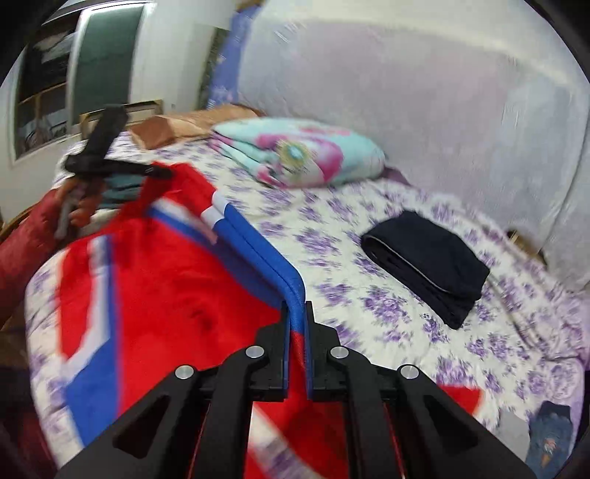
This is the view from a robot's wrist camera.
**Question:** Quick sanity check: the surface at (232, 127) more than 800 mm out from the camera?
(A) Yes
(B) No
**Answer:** B

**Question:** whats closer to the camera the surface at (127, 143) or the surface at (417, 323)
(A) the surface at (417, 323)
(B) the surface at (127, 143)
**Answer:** A

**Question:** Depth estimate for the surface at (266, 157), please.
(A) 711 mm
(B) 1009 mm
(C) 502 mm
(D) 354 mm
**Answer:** C

